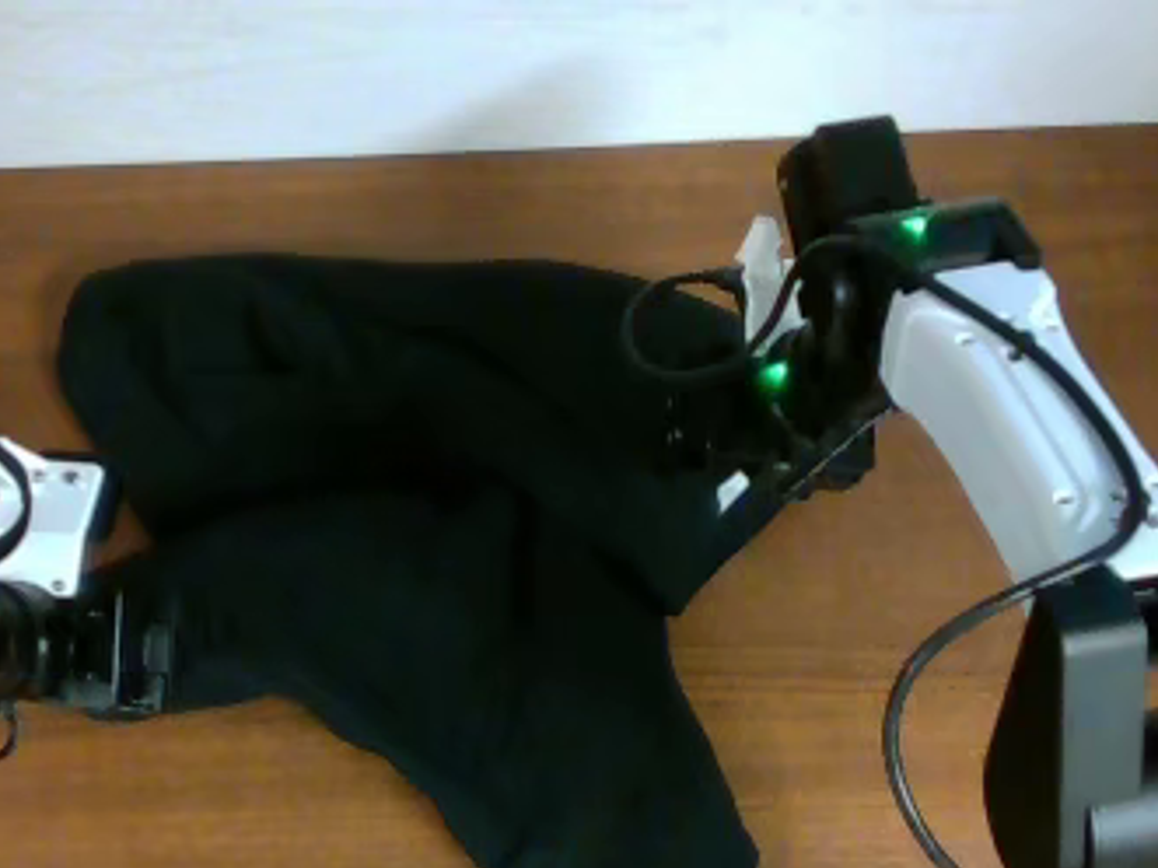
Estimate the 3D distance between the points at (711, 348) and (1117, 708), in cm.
36.5
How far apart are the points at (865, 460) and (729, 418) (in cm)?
8.3
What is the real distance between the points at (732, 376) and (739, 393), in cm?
1.0
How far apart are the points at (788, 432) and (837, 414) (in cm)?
3.1
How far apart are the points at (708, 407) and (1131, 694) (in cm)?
34.4
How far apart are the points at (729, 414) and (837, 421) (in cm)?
6.0
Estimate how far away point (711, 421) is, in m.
0.832
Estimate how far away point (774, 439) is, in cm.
83.9
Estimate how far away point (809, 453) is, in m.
0.848
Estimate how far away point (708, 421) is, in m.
0.833
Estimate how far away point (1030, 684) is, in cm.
55.9
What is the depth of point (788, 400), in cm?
81.1
